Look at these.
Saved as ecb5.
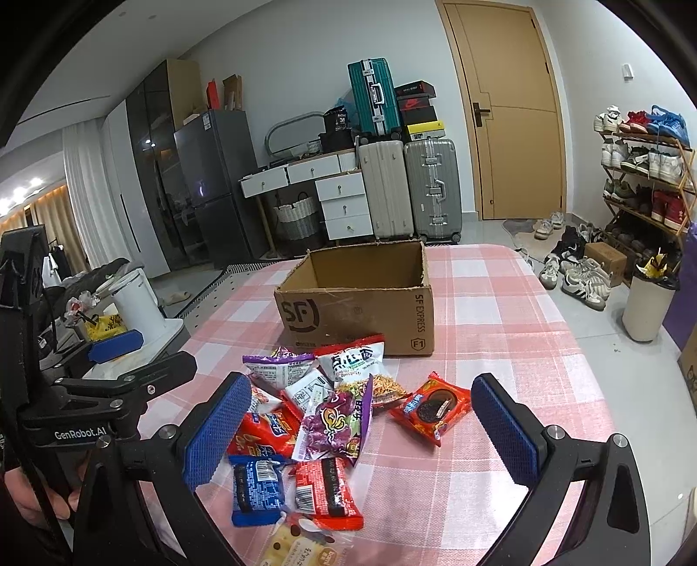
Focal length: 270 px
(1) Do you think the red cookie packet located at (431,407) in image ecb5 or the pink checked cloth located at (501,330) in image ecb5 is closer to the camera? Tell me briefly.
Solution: The red cookie packet, I think.
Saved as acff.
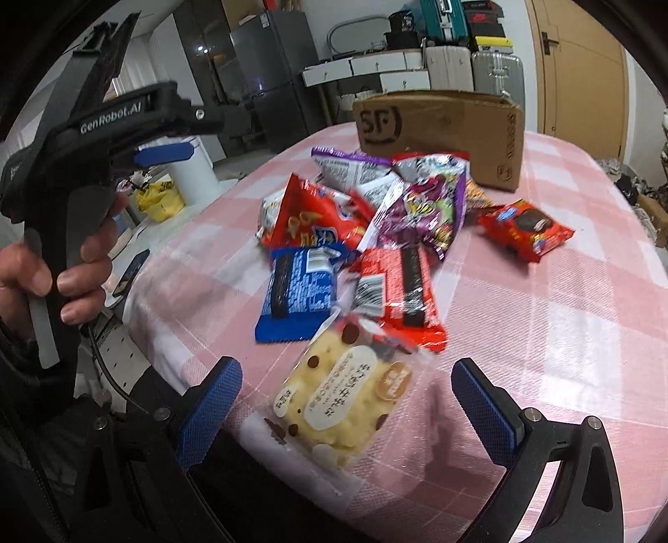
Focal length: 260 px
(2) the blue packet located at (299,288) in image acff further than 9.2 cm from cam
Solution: yes
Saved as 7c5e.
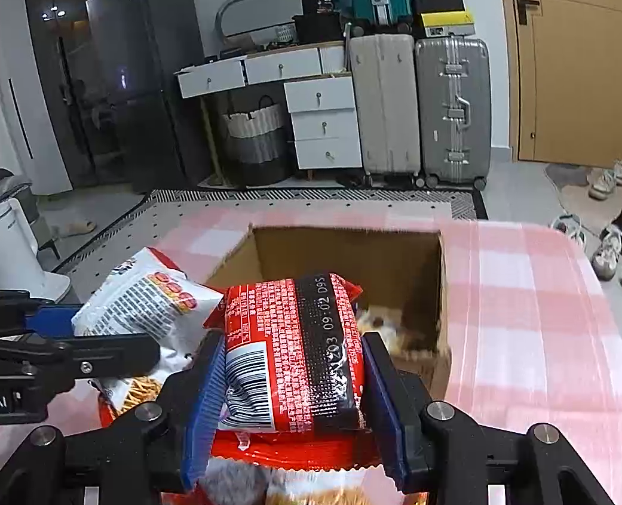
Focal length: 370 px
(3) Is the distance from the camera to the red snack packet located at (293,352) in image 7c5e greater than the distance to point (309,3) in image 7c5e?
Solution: no
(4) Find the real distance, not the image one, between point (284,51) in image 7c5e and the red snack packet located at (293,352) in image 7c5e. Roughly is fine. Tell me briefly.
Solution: Around 207 cm.
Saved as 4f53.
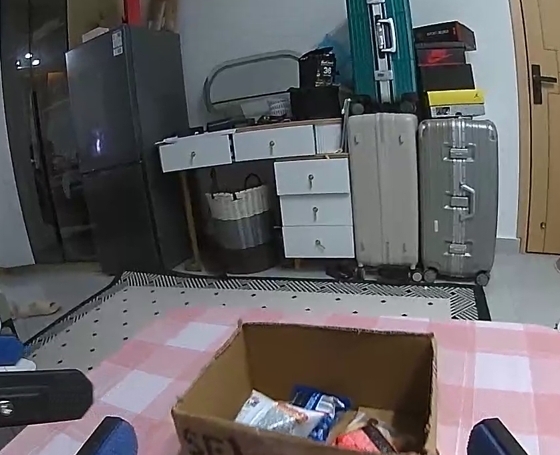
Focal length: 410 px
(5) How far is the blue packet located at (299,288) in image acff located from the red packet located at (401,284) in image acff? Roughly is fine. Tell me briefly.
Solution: 7 cm or so.
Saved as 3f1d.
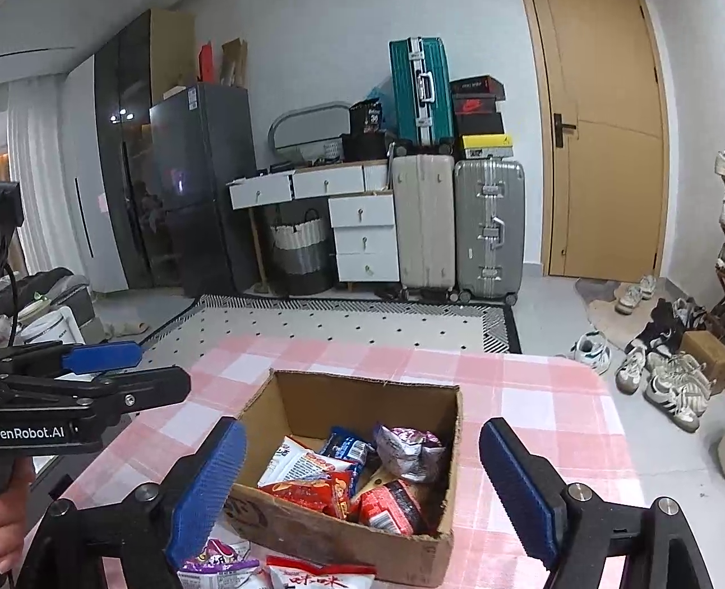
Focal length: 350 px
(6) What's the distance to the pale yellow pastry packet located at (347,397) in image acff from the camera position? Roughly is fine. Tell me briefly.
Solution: Approximately 12 cm.
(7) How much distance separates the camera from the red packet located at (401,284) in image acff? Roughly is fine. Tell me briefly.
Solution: Around 16 cm.
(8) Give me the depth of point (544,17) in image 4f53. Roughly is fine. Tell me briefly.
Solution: 186 cm.
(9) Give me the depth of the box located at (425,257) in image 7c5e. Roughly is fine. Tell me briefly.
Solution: 38 cm, roughly.
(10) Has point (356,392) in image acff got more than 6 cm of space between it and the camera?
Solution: yes
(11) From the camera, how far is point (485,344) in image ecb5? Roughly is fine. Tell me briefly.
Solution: Close to 36 cm.
